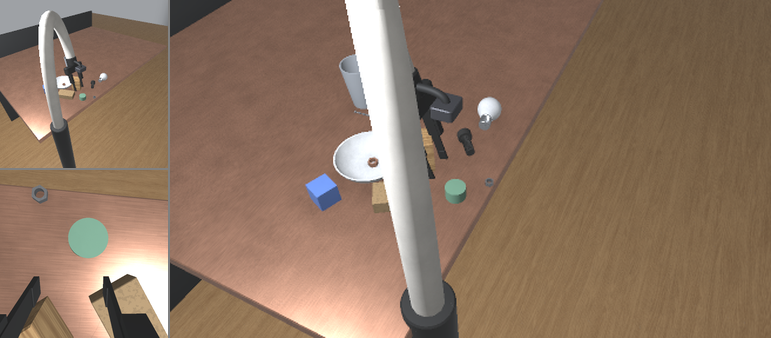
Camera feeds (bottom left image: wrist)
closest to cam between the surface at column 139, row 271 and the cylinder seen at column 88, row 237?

The cylinder seen at column 88, row 237

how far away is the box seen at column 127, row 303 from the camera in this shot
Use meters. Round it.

~0.16 m

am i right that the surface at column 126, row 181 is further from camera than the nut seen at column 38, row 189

Yes

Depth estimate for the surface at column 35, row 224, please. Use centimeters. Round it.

~19 cm

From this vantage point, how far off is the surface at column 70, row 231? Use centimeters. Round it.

~16 cm

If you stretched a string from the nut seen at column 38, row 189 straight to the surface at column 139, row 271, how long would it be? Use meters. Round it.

~0.15 m

